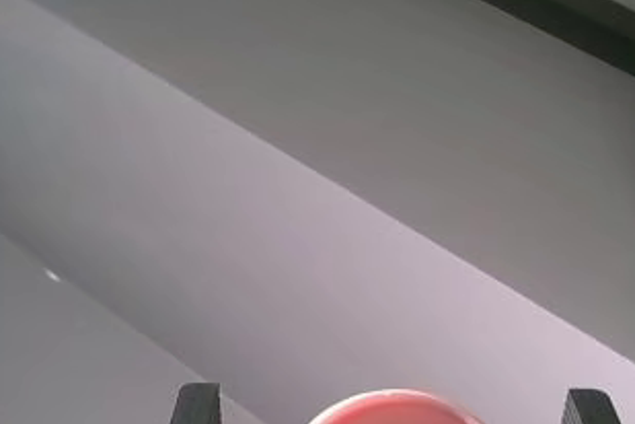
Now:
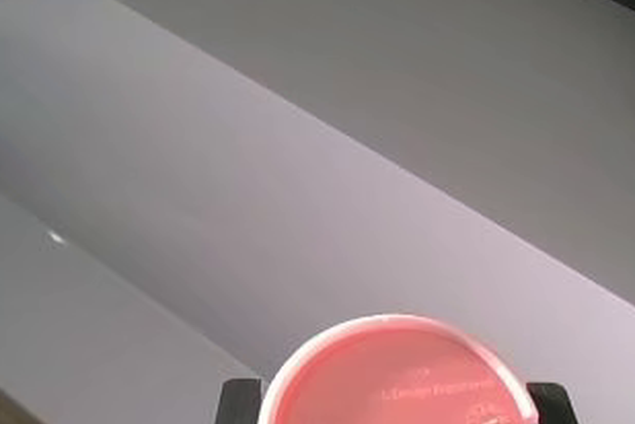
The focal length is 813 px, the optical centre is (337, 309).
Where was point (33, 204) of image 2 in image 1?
[35, 247]
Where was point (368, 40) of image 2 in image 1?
[366, 95]
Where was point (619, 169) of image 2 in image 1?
[607, 223]
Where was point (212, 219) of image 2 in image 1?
[212, 265]
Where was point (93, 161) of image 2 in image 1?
[96, 207]
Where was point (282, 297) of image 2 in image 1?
[279, 342]
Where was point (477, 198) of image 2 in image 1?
[470, 250]
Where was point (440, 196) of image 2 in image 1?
[435, 248]
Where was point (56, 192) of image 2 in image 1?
[58, 235]
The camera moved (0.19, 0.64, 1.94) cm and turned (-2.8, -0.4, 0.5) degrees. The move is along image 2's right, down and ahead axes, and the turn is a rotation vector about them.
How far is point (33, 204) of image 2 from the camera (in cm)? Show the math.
In image 1: (35, 247)
Lens distortion: small
Without the rotation = (35, 247) rotated by (2.8, 0.4, -0.5) degrees = (39, 210)
Disparity in x = 39 - 33 = 6 px, too small to triangulate
Estimated depth: about 126.3 cm
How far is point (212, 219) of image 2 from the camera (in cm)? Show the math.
In image 1: (212, 265)
Lens distortion: small
Without the rotation = (212, 265) rotated by (2.8, 0.4, -0.5) degrees = (217, 226)
Disparity in y = 226 - 219 = 7 px, too small to triangulate
Estimated depth: about 95.4 cm
